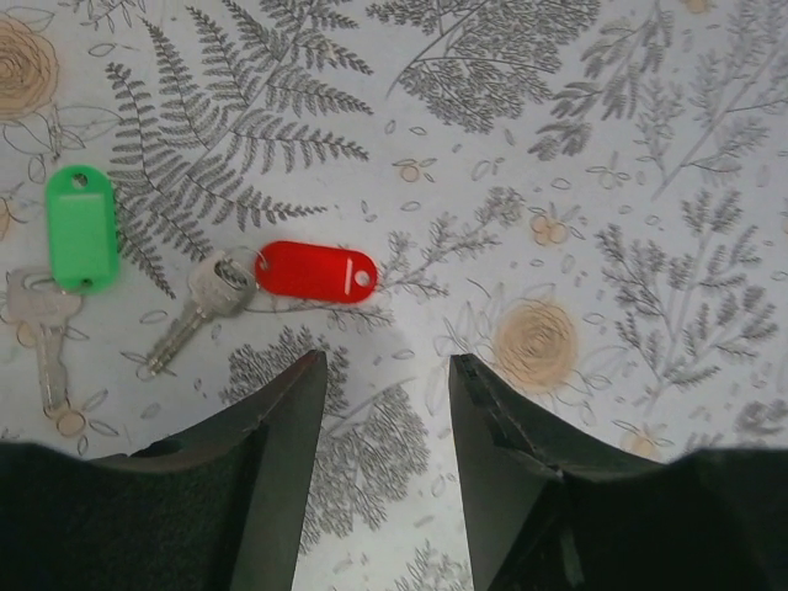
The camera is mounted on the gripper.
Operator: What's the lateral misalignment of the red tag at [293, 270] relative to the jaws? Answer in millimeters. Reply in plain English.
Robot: The left/right gap between the gripper fingers and the red tag at [293, 270] measures 37 millimeters to the left.
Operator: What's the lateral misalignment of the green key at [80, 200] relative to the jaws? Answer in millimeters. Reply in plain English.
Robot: The left/right gap between the gripper fingers and the green key at [80, 200] measures 114 millimeters to the left.
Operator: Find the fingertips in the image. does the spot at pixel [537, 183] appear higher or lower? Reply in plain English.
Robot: In the image, the spot at pixel [537, 183] appears higher than the fingertips.
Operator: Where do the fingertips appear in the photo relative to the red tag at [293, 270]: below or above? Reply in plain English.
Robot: The fingertips appear below the red tag at [293, 270] in the photo.
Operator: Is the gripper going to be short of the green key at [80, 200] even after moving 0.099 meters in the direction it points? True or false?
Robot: False.
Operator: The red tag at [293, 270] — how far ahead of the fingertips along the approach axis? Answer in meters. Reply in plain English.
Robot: The forward offset of the red tag at [293, 270] from the gripper's fingertips along the gripper's pointing direction is 0.050 meters.
